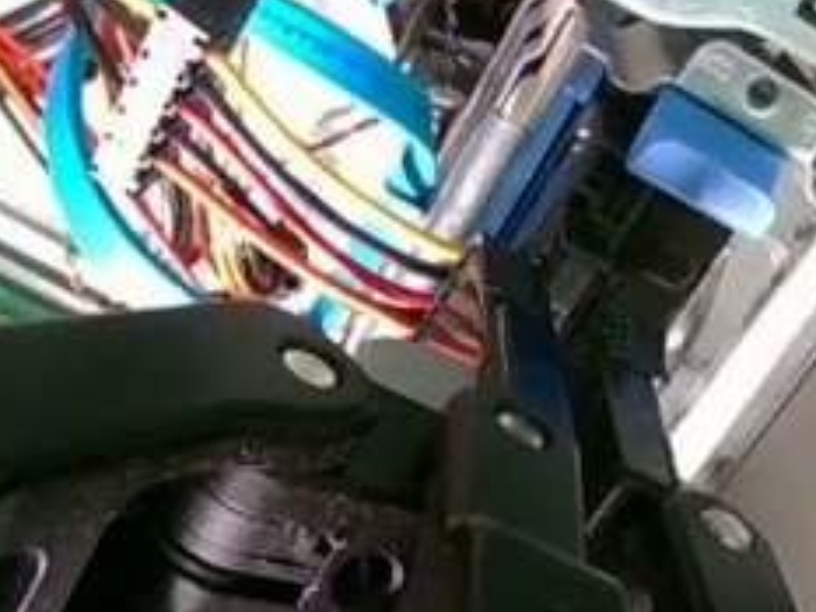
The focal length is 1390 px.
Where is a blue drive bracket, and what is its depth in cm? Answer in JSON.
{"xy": [691, 155], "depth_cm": 14.8}
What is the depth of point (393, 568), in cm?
11.4
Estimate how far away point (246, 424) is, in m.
0.103
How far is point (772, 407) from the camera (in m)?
0.333
